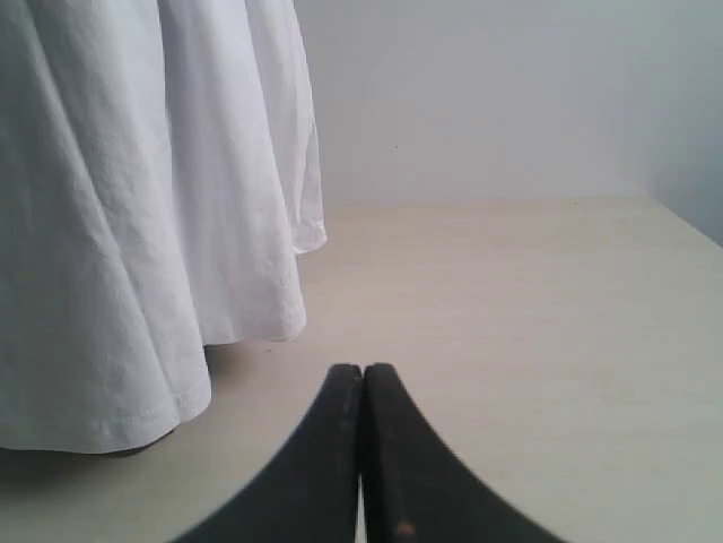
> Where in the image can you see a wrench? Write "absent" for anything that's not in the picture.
absent
